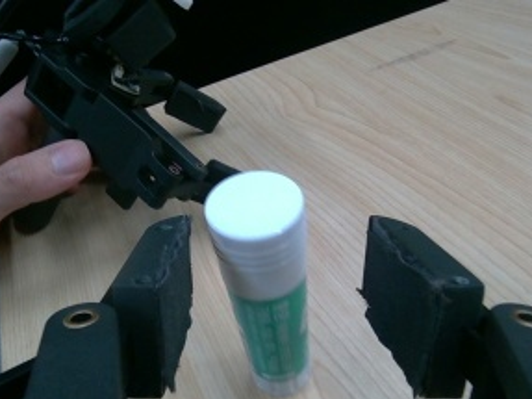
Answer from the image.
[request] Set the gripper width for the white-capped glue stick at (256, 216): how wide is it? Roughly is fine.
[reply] 1 inch
